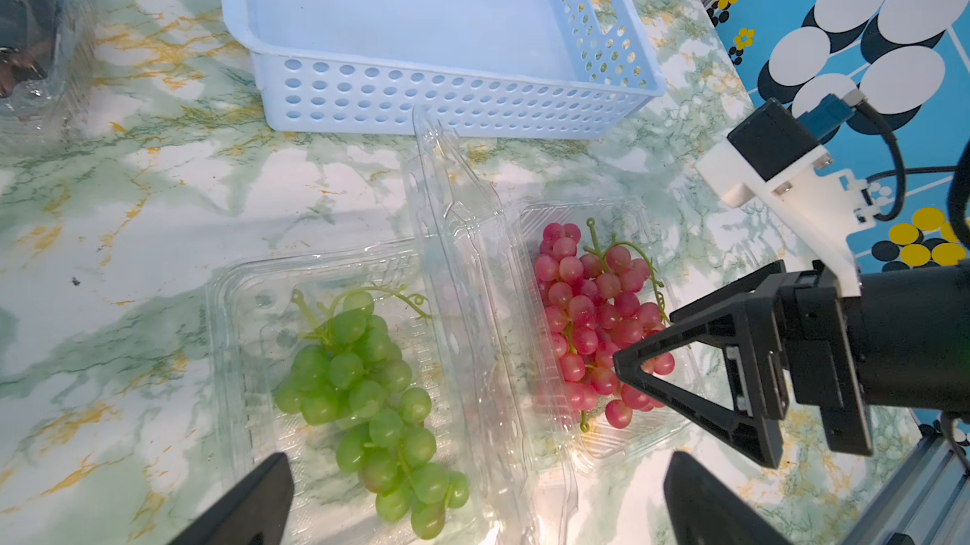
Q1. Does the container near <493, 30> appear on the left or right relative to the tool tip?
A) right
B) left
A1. A

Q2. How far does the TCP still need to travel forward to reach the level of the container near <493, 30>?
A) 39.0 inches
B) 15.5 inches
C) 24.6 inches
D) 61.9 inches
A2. B

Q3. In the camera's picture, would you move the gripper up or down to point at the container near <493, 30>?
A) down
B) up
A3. B

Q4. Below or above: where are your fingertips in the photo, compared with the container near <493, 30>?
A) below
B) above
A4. A

